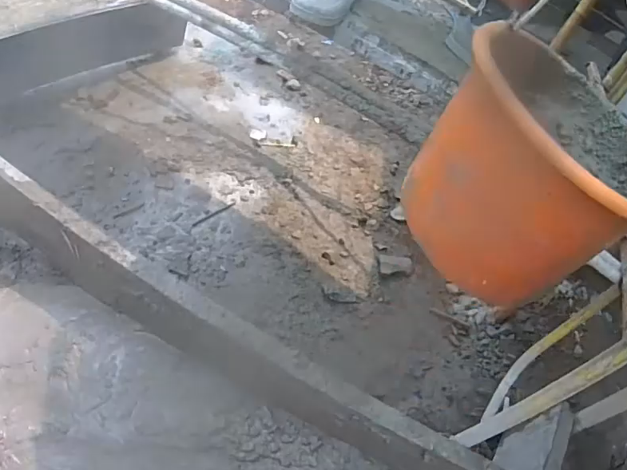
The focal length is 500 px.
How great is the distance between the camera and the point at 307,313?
1.502m

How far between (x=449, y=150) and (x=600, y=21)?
7.014 feet

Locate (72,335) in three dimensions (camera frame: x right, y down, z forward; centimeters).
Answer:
(-62.4, 25.2, 114.7)

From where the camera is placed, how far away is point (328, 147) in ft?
6.536

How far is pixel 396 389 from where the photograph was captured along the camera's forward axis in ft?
4.900

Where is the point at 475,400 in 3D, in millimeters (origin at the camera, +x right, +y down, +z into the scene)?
(554, 556, 1545)

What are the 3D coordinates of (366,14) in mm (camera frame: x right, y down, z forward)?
(99, -415, 854)

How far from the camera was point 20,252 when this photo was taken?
121.8 cm

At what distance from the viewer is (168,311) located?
3.558ft

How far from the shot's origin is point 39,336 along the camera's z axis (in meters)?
1.113

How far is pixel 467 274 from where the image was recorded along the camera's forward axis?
1.429 feet

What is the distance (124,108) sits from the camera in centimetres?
173.6

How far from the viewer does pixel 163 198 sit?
61.58 inches
